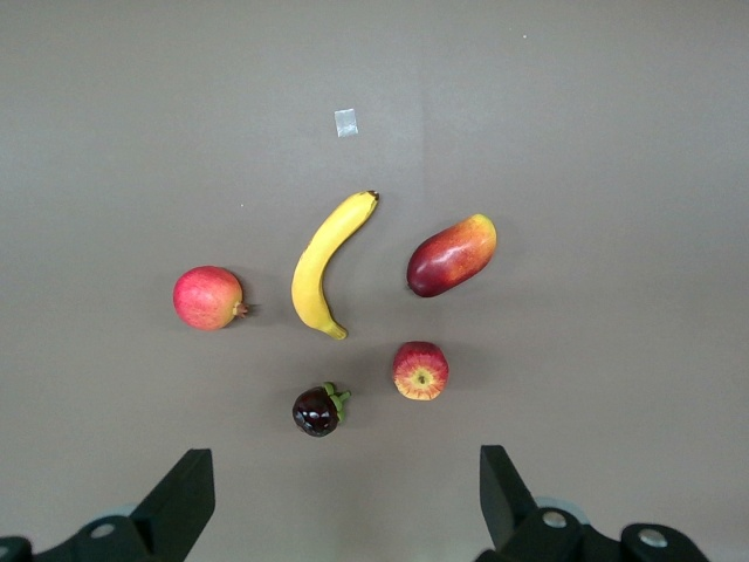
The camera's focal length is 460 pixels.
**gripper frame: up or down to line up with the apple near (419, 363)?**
down

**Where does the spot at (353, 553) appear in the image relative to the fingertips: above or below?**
below

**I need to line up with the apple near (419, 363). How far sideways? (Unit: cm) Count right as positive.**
5.9

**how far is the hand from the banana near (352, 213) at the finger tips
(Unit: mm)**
393

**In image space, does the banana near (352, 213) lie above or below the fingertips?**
above

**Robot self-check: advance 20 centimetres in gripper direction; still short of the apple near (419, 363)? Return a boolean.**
true

